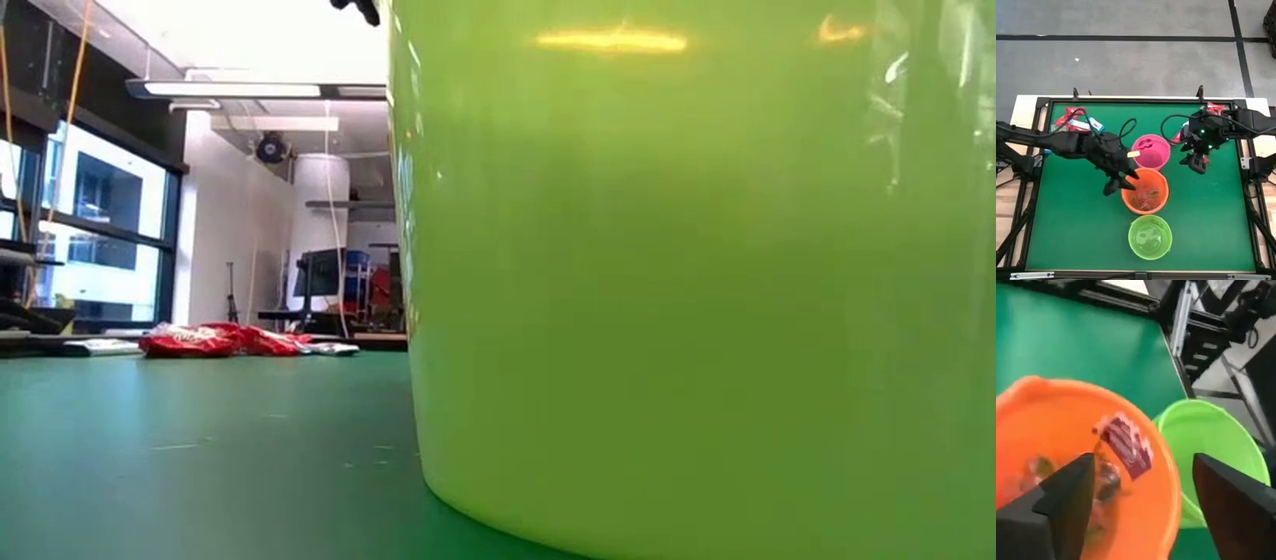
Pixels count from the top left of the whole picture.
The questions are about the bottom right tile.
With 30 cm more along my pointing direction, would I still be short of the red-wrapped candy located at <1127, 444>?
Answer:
No
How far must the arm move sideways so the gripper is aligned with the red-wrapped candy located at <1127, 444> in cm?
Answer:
0.8 cm to the left
